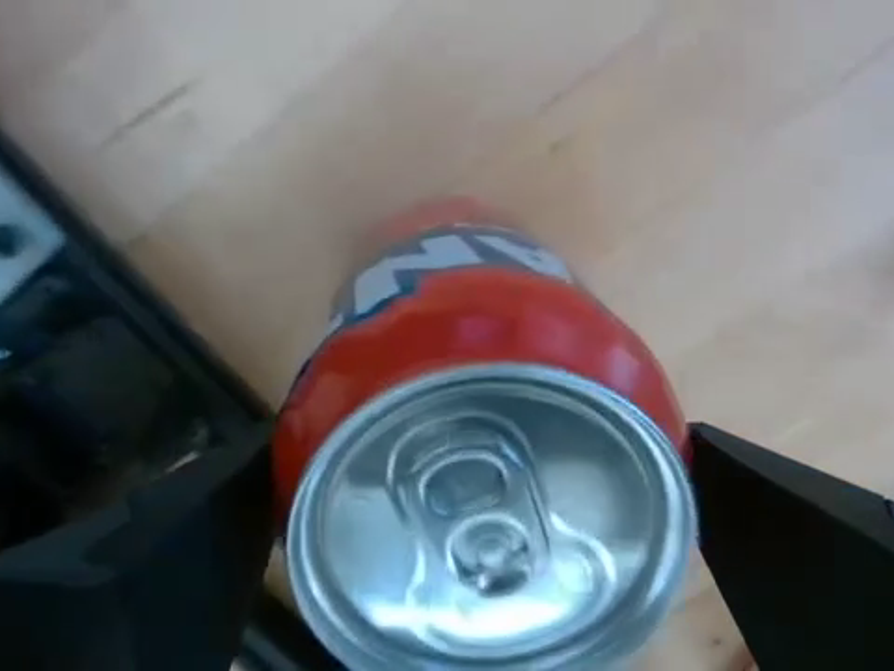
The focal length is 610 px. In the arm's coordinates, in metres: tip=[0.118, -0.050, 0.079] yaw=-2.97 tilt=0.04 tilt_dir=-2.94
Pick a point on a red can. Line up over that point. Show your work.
Red can: pixel (485, 487)
Going straight down, the gripper lands at: (478, 447)
Gap right in the picture ~ -0.002 m
Gap up in the picture ~ 0.006 m (measured in the arm's xy plane; from this camera angle, the point appears below the landing spot)
Picture right, in the arm's axes = (cos(yaw), sin(yaw)) = (cos(-2.97), sin(-2.97)) = (-0.985, -0.171)
Picture up, in the arm's axes = (-sin(yaw), cos(yaw)) = (0.171, -0.985)
Move = gap right * picture right + gap up * picture up = -0.002 * (-0.985, -0.171) + 0.006 * (0.171, -0.985) = (0.003, -0.006) m
New position = tip + move = (0.118, -0.050) + (0.003, -0.006) = (0.121, -0.056) m
Distance to move = sqrt(0.003**2 + (-0.006)**2) = 0.007 m
Lined up already (within 0.02 m)? 0.007 < 0.02, so yes
